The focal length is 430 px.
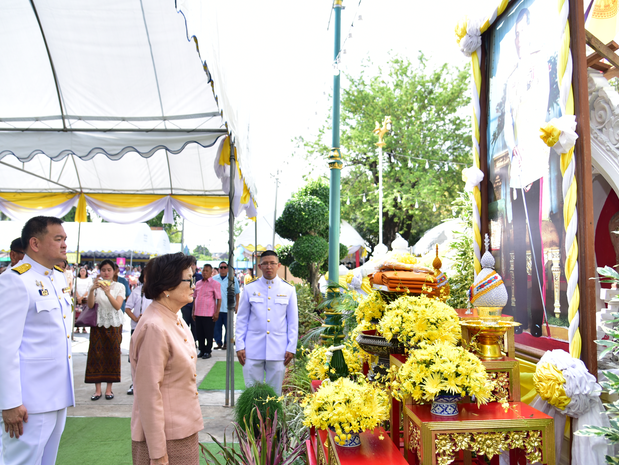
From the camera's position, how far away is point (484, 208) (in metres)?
3.88

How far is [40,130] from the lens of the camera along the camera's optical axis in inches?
234

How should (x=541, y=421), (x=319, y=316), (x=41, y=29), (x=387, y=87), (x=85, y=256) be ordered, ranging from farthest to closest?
(x=85, y=256), (x=387, y=87), (x=319, y=316), (x=41, y=29), (x=541, y=421)

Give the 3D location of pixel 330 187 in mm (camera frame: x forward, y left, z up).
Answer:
(6312, -302, 656)

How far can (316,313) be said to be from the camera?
9.75 m

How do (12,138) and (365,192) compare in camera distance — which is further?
(365,192)

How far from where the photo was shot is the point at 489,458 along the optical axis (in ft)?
7.34

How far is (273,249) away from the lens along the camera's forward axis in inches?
392

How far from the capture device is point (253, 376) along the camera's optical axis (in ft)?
17.0

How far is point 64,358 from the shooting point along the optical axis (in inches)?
114

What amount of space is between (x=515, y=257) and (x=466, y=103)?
63.2ft

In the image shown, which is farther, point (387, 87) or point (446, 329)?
point (387, 87)

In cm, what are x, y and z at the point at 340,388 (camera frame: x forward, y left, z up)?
(241, -17, -86)

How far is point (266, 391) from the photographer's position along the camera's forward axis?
13.6 ft

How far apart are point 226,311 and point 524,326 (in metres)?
7.69

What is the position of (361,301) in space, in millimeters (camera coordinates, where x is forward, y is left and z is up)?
(3138, -371, -497)

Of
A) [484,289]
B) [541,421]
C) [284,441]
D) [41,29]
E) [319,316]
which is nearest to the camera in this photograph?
[541,421]

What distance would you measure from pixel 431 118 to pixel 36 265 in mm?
19719

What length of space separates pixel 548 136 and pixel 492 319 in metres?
1.13

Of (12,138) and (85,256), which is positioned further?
(85,256)

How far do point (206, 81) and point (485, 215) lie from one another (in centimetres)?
416

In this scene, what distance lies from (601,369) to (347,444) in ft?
5.09

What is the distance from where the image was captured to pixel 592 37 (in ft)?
10.1
